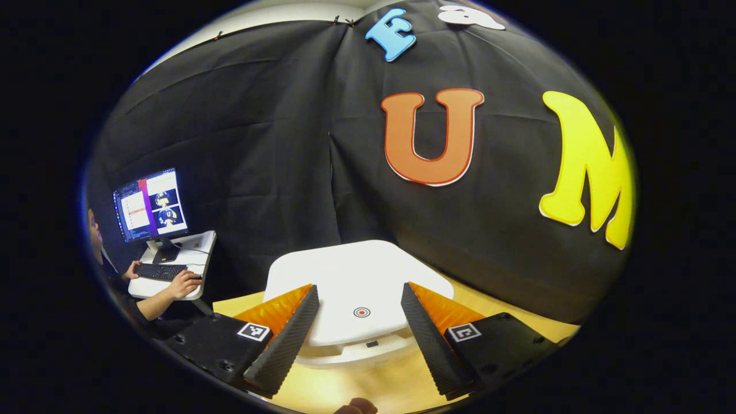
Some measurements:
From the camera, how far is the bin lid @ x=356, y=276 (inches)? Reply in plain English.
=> The estimated depth of the bin lid @ x=356, y=276 from the camera is 8.1 in.
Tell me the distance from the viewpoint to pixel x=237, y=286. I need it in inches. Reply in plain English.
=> In camera coordinates, pixel x=237, y=286 has a depth of 33.9 in.
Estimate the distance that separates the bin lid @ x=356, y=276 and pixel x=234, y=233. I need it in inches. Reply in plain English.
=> Taking depth into account, the bin lid @ x=356, y=276 and pixel x=234, y=233 are 32.4 in apart.
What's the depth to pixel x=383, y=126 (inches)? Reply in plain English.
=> From the lens, pixel x=383, y=126 is about 19.4 in away.
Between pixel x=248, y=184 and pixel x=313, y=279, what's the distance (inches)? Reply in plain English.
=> A string stretched from pixel x=248, y=184 to pixel x=313, y=279 would measure 26.7 in.
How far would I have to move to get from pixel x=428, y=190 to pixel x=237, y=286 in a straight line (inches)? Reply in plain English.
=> Pixel x=237, y=286 lies at a distance from pixel x=428, y=190 of about 48.1 in.
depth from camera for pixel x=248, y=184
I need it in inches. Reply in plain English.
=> The distance between the lens and pixel x=248, y=184 is 26.1 in.
